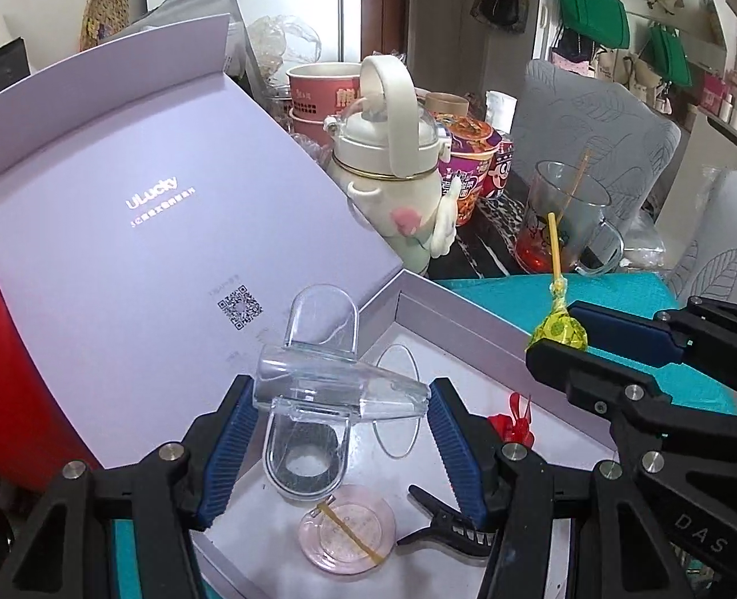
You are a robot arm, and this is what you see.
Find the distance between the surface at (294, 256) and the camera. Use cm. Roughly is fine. 20 centimetres.
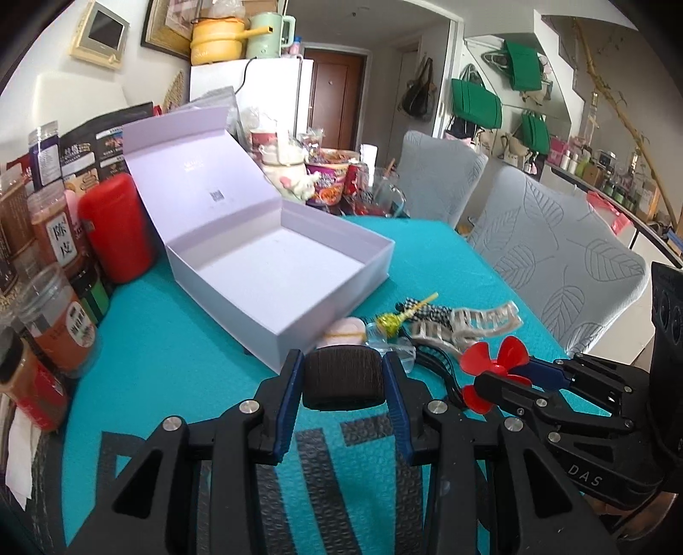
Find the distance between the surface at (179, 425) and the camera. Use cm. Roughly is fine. 6 centimetres.
